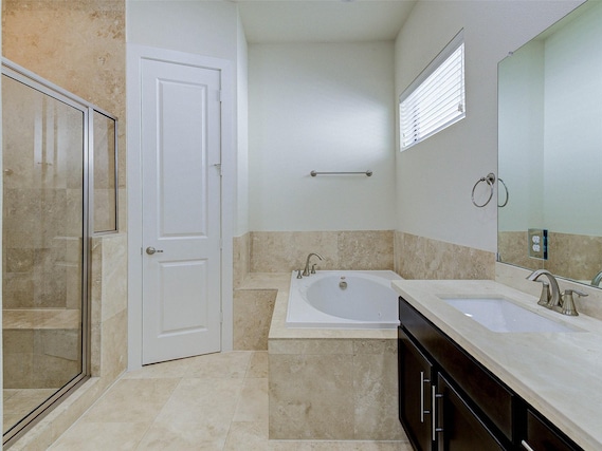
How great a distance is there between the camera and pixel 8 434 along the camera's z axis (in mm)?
1429

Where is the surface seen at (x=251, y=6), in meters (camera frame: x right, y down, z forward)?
(-0.41, -1.80, 2.64)

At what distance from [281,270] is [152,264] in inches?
48.3

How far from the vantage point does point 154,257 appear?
2.42 metres

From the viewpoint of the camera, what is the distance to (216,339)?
2.59 m

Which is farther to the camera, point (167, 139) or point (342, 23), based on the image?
point (342, 23)

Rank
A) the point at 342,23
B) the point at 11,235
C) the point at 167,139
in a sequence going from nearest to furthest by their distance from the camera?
the point at 11,235 < the point at 167,139 < the point at 342,23

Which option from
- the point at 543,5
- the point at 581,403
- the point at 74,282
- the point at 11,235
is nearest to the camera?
the point at 581,403

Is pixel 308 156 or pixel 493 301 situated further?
pixel 308 156

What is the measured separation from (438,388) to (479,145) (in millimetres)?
1278

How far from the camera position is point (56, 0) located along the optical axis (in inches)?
90.7

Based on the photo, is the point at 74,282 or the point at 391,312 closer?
the point at 74,282

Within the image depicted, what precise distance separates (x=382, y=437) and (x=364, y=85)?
297 cm

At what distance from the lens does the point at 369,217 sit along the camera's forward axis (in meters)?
3.25

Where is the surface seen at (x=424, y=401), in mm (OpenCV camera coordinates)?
(475, 678, 1228)

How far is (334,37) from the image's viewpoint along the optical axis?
10.2 ft

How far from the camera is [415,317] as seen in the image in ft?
4.38

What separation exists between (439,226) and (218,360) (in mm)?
1930

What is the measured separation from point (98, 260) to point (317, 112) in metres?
2.31

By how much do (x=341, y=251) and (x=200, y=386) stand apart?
68.5 inches

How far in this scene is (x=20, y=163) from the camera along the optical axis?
1729 millimetres

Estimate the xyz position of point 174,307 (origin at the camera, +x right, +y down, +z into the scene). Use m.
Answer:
(-0.98, 0.64, 2.47)

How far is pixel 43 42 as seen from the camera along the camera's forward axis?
2313 mm
